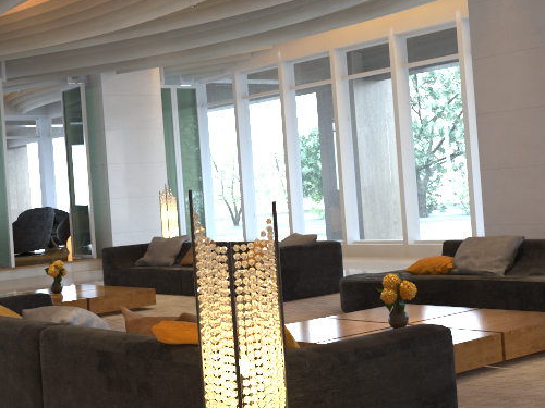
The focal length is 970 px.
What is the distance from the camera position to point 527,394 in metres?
5.10

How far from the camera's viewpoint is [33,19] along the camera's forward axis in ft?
44.3

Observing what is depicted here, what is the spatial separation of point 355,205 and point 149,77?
15.4 ft

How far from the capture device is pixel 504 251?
8400 mm

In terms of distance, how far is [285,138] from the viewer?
17.3m

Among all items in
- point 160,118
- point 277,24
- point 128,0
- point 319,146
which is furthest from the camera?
point 160,118

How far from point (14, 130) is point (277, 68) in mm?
9488

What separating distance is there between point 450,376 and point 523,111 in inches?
275

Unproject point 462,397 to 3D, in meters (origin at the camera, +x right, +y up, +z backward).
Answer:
(1.01, -1.03, -5.13)

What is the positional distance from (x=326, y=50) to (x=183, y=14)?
3.91m

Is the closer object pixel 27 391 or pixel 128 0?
pixel 27 391

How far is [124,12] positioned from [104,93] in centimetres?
493

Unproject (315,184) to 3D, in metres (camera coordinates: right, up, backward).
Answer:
(0.76, 0.35, -17.04)

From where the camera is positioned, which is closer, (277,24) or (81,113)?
(277,24)

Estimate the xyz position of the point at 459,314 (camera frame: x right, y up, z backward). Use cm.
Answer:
(129, -77, -670)

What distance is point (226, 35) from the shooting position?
1453 centimetres

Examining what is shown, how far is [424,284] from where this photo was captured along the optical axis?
8.38 meters

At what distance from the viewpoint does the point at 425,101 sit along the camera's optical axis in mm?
14932

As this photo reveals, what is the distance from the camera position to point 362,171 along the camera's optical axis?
52.9ft

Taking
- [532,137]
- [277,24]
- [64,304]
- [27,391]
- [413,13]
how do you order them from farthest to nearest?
[413,13] → [277,24] → [532,137] → [64,304] → [27,391]

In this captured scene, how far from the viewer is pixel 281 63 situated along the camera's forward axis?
17.2 metres

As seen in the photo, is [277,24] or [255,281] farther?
[277,24]

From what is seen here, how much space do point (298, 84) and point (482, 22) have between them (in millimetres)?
6777
